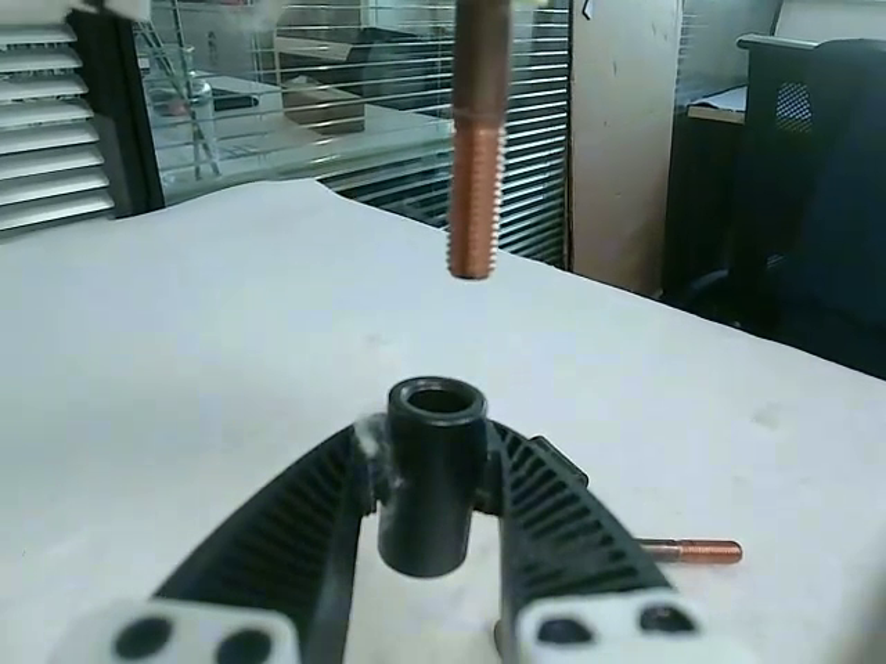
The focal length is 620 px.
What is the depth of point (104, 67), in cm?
59.5
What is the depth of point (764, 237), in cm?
57.4
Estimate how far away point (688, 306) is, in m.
0.74
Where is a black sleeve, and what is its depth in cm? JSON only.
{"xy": [434, 486], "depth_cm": 11.5}
